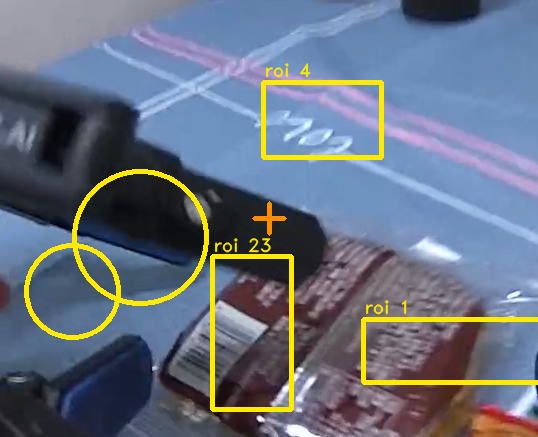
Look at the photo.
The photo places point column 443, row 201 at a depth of 10.1 inches.
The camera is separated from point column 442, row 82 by 13.8 inches.
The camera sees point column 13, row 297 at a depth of 10.0 inches.
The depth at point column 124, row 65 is 18.2 inches.
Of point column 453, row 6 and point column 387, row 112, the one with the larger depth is point column 453, row 6.
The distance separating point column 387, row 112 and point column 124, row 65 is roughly 9.3 inches.
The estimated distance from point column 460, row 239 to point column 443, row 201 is 1.1 inches.
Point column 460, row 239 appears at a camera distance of 9.3 inches.
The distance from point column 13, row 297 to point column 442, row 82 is 10.6 inches.
